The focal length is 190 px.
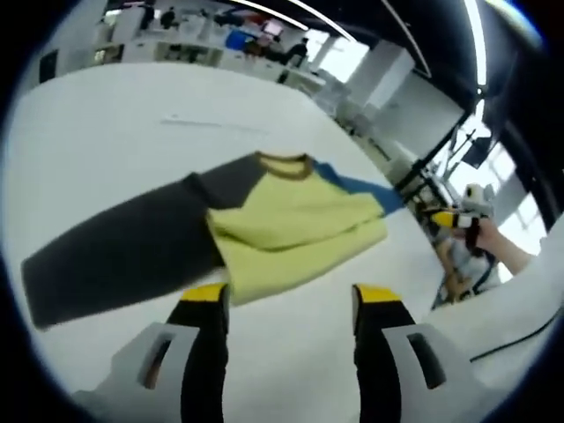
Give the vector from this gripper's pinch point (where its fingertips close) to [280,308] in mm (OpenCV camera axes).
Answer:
(-7, 65, 66)

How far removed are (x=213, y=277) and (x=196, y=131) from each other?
0.916ft

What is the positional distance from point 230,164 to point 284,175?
10.1 cm

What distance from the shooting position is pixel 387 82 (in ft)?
9.905

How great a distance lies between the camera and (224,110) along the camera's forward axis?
0.417 m

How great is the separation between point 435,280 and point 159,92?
95.5 cm

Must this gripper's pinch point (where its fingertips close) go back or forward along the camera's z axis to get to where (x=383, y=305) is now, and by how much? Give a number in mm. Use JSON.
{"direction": "back", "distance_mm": 46}

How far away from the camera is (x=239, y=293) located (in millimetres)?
177

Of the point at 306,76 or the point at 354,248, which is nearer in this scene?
the point at 354,248

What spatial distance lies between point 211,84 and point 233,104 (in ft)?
0.589

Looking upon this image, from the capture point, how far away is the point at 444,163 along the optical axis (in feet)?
2.004

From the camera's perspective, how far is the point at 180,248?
176mm

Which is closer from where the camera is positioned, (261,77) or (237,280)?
(237,280)

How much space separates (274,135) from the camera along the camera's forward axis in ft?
1.450

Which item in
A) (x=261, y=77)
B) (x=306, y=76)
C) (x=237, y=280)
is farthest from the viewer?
(x=306, y=76)

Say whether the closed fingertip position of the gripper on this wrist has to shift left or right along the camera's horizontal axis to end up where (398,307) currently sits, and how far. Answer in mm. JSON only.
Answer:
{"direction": "right", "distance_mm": 59}

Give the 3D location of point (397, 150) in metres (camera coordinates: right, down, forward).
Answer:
(1.234, -0.646, 1.805)

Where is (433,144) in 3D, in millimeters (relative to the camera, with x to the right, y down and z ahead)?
(3292, -1442, 3172)

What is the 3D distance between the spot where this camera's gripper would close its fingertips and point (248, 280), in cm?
8.5

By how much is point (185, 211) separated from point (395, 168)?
2099 millimetres

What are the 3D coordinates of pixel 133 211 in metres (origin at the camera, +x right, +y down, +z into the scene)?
(-0.186, 0.006, 0.167)

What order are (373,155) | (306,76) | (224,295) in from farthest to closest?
(373,155) > (306,76) > (224,295)

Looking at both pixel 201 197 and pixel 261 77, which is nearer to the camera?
pixel 201 197

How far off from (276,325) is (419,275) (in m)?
0.396

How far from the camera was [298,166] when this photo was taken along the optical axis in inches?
15.29

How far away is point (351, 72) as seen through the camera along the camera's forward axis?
391.1cm

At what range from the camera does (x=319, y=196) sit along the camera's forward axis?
35.9 cm
